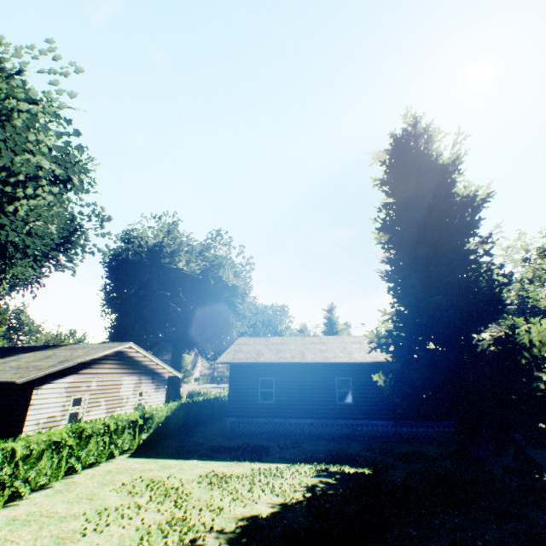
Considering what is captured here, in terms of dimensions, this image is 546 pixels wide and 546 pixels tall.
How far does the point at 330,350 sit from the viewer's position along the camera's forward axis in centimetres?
1931

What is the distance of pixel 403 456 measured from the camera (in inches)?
522

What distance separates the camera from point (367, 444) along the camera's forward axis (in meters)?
15.7

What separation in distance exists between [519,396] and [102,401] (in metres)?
22.7

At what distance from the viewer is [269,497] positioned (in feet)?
29.9

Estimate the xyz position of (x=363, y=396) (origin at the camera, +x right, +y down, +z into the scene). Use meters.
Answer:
(5.73, 7.78, 17.22)

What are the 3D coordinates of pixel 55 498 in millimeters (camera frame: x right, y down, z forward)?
(-7242, 7497, 9070)

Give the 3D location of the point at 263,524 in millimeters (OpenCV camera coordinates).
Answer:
(-268, 6874, 7469)

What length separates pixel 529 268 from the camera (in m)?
36.2

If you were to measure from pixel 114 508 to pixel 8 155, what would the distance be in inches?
512

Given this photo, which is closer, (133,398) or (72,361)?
(72,361)

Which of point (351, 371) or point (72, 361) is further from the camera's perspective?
point (351, 371)

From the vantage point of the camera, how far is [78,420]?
22766 mm

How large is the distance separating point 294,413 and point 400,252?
11951mm

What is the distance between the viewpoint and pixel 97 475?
11.0 metres

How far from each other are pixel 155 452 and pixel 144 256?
2238 centimetres

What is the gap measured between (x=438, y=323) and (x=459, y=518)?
308 inches

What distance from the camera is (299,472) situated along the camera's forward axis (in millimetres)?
11359

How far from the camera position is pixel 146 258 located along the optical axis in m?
29.7

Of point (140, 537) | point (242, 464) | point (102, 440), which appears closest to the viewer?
point (140, 537)

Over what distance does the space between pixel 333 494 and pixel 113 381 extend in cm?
1518

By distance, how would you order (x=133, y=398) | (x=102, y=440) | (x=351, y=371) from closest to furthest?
1. (x=102, y=440)
2. (x=351, y=371)
3. (x=133, y=398)

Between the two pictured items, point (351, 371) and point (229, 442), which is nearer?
point (229, 442)
